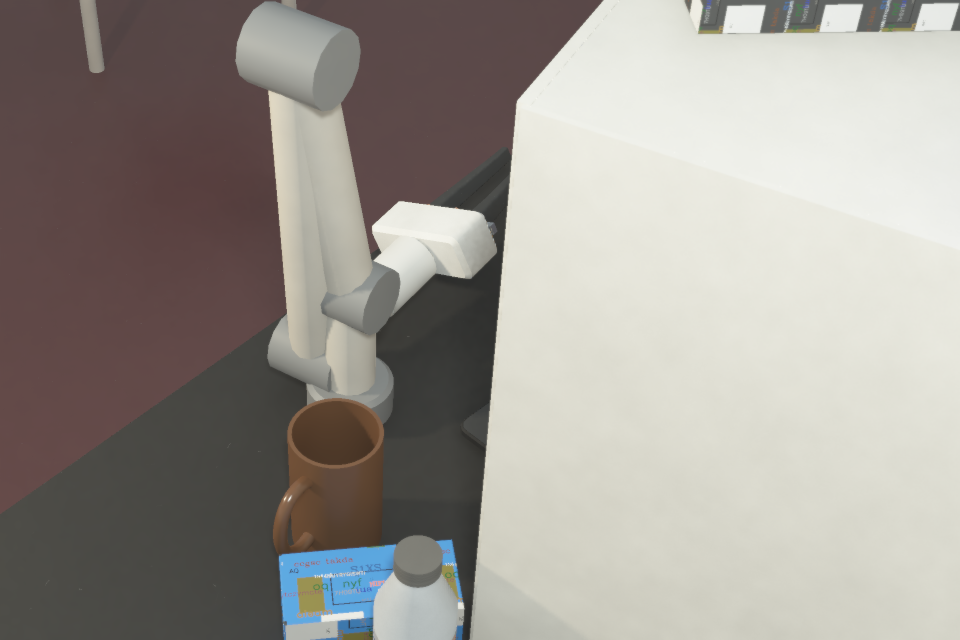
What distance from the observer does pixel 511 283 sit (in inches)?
29.63

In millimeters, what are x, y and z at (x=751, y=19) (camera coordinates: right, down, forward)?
(135, -149, 735)

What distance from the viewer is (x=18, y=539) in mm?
1099

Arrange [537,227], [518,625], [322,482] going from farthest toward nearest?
[322,482], [518,625], [537,227]

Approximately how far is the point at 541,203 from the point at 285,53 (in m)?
0.267

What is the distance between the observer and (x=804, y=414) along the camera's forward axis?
28.24 inches

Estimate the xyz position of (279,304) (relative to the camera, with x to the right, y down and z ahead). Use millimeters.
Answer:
(-317, -25, 2339)

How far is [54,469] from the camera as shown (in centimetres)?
206.2

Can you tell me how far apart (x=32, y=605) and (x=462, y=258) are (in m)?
0.436

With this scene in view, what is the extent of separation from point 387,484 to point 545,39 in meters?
1.942

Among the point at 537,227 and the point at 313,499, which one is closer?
the point at 537,227

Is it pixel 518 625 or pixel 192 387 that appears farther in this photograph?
pixel 192 387

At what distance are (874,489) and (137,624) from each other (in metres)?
0.560

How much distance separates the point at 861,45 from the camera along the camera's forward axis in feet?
2.426

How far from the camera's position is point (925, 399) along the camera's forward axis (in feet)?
2.227

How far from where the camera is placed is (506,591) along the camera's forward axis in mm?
914

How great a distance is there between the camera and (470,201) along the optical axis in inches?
56.28

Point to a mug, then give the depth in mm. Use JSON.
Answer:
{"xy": [332, 491], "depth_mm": 1039}
